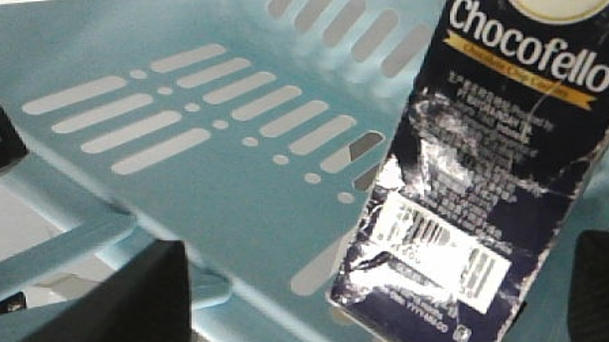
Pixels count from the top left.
remaining TCP advance to the light blue basket located at column 203, row 88 (inches): 7.9
the light blue basket located at column 203, row 88 side relative to gripper (left/right): left
